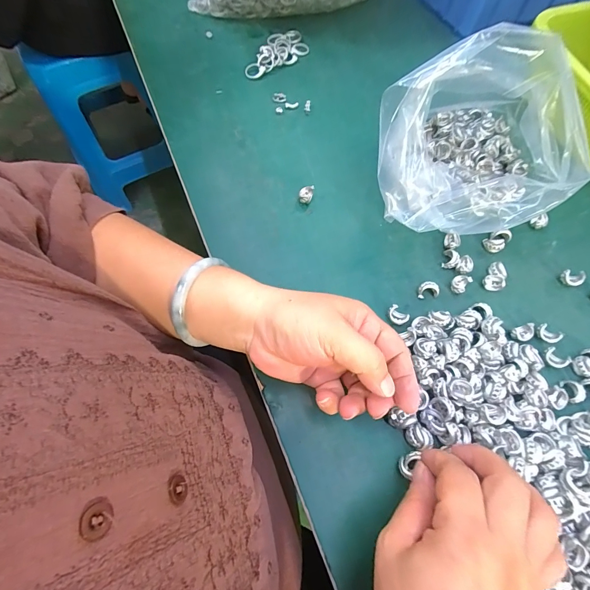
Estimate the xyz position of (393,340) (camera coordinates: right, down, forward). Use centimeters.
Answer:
(6.7, 3.1, 22.3)

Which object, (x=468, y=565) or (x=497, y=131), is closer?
(x=468, y=565)

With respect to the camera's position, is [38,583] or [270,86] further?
[270,86]

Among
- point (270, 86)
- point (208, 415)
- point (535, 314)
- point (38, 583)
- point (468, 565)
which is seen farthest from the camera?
point (270, 86)

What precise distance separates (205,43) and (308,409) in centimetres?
48.8

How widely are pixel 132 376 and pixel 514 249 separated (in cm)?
35.0

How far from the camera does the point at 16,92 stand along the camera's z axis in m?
1.401

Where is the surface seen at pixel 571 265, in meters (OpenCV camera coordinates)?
(0.270, -0.029, 0.322)

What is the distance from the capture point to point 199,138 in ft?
1.235

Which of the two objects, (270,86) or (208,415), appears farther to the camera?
(270,86)

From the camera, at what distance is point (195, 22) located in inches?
18.23

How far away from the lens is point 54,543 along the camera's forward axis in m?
0.123

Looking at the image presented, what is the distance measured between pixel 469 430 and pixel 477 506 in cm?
8.2

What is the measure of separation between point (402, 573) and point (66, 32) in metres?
1.117

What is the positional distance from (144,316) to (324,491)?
0.609 feet

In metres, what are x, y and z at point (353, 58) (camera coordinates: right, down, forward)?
(0.077, -0.311, 0.435)

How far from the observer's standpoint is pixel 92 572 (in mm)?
127

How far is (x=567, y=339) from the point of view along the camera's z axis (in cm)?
28.8

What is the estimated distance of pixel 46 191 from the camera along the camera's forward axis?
0.764ft

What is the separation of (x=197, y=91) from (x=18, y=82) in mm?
1614

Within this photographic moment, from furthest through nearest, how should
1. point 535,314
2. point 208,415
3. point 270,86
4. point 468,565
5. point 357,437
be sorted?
point 270,86 → point 535,314 → point 357,437 → point 208,415 → point 468,565

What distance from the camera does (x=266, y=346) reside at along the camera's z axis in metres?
0.212

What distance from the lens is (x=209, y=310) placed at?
0.226 metres
